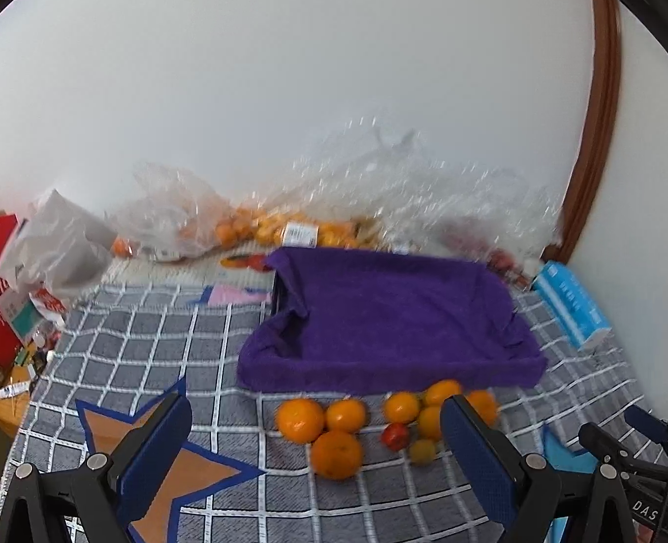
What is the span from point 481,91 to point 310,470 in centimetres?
63.4

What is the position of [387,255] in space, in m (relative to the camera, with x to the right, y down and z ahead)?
(0.078, -0.024, 0.439)

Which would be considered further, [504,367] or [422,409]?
[504,367]

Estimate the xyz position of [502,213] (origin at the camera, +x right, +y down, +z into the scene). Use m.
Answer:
(0.258, -0.095, 0.408)

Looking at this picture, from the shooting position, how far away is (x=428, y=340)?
1.137 feet

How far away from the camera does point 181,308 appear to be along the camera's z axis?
0.339 metres

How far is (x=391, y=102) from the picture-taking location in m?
0.458

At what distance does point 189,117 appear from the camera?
0.426 meters

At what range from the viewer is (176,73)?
1.229 feet

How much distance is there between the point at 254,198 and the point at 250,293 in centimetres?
18.5

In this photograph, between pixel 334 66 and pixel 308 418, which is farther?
pixel 334 66

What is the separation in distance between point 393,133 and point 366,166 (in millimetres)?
93

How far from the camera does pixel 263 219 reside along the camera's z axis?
1.569 ft

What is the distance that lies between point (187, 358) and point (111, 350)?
0.101 metres

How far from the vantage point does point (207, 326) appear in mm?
323

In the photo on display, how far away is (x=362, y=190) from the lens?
1.568 ft

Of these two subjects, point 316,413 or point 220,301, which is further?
point 220,301

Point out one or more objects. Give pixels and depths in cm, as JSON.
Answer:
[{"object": "purple-towel tray", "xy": [394, 314], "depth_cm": 37.8}, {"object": "small red fruit", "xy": [395, 435], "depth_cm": 22.7}]
